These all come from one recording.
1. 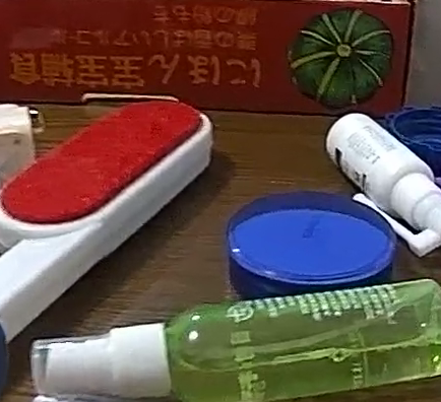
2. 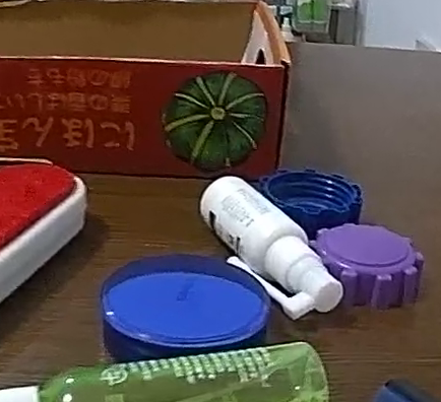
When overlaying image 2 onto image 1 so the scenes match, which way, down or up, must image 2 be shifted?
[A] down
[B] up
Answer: [B]
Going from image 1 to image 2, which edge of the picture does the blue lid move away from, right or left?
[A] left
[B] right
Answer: [B]
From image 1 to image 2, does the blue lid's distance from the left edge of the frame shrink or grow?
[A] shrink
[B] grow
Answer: [A]
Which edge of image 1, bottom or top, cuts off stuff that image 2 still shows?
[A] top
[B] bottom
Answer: [A]
